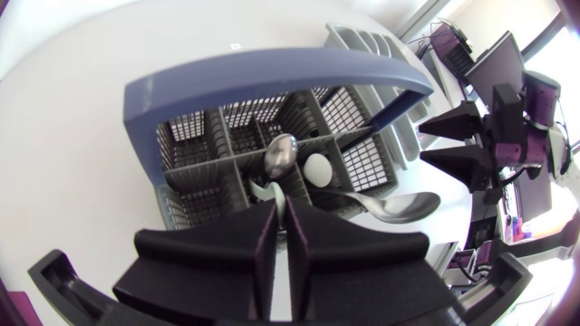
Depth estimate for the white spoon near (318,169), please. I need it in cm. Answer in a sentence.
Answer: The range from the camera to the white spoon near (318,169) is 16.7cm.
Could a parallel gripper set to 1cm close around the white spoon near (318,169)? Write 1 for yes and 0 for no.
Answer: 0
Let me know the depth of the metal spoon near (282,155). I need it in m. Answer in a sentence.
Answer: The metal spoon near (282,155) sits 0.162m from the camera.
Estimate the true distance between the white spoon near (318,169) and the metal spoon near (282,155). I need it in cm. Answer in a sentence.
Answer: The white spoon near (318,169) and the metal spoon near (282,155) sit about 3.3cm from each other.
